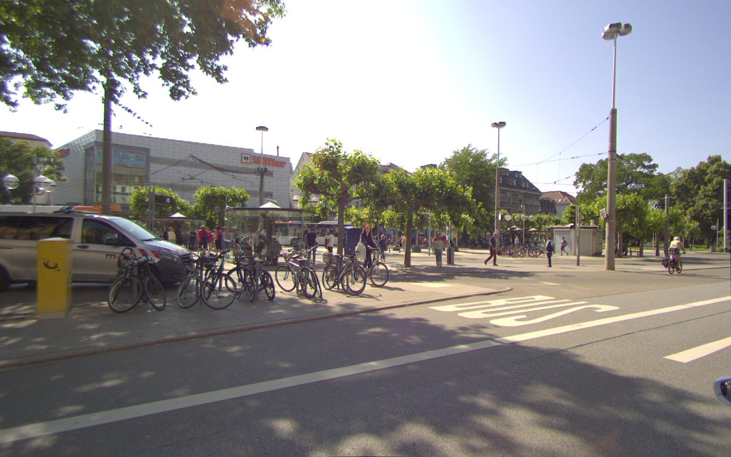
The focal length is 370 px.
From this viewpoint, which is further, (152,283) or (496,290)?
(496,290)

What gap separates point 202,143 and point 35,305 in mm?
60374

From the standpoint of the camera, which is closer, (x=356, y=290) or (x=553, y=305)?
(x=553, y=305)

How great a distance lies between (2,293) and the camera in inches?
321

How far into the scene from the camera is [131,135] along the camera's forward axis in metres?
54.6

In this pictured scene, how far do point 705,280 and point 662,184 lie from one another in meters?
79.7

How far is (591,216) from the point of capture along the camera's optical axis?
131 ft

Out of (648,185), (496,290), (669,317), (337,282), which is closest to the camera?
(669,317)

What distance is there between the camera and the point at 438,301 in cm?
889

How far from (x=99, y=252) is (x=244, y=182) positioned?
5850 centimetres

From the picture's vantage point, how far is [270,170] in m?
67.8

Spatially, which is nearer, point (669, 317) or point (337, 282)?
point (669, 317)

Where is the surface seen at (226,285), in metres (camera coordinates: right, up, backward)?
(-3.49, -1.29, -9.23)

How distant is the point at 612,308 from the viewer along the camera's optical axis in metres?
8.05

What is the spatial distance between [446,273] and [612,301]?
684 centimetres

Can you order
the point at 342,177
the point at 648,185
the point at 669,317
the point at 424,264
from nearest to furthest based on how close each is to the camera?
the point at 669,317 < the point at 342,177 < the point at 424,264 < the point at 648,185

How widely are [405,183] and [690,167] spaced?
7408 centimetres

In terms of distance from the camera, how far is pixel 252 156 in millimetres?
65559

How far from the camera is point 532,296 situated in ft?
31.9

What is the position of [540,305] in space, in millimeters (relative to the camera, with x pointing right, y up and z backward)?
(3813, -1585, -8287)

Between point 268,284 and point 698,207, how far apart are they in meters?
80.2

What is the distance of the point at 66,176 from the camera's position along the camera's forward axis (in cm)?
5147

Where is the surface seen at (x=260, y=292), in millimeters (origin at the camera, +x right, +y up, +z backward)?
(-2630, -1429, -9127)
